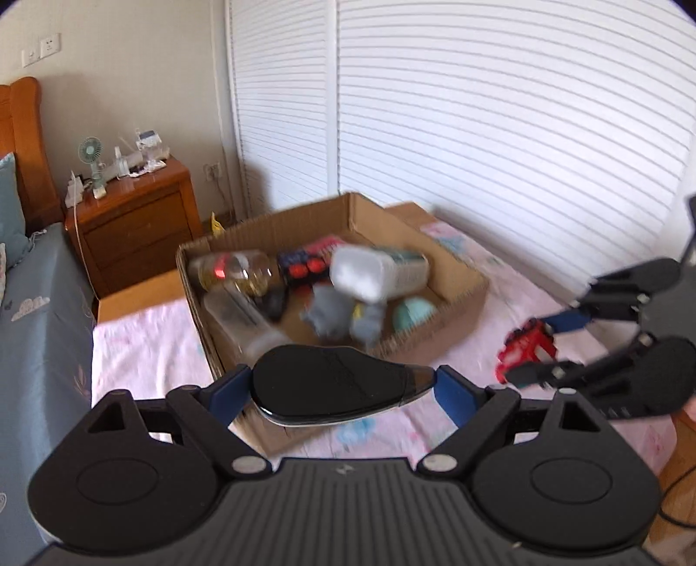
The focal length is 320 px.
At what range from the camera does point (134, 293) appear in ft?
1.287

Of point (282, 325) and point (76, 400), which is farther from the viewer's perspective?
point (76, 400)

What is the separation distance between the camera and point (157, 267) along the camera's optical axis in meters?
1.056

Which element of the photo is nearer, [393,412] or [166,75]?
[393,412]

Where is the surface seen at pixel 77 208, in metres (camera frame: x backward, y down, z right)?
(-0.790, -0.285, -0.899)

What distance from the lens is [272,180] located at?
1.232m

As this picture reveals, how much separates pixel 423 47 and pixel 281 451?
25.96 inches

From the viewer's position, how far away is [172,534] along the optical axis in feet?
0.119

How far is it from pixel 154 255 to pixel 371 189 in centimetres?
80.1

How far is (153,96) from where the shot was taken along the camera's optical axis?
98.4 centimetres

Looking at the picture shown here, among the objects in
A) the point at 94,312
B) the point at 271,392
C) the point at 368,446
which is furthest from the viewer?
the point at 94,312

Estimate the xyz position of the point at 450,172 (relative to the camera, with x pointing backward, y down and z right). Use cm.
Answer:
(-57.5, -23.4, 20.8)

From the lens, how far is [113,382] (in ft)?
0.920

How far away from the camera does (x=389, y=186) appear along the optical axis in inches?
28.48

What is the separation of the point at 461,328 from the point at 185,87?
1.433 meters

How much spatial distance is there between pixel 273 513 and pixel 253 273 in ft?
0.958

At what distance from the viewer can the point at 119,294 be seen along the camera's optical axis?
0.393m

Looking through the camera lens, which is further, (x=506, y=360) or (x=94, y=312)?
(x=94, y=312)

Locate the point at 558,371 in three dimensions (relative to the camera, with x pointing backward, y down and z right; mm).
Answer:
(-167, 50, 136)

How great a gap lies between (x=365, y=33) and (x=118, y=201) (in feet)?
2.821

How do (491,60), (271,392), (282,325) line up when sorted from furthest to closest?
(491,60)
(282,325)
(271,392)

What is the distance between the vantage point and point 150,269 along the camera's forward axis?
1039 mm

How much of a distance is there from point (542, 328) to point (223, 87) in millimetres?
1489
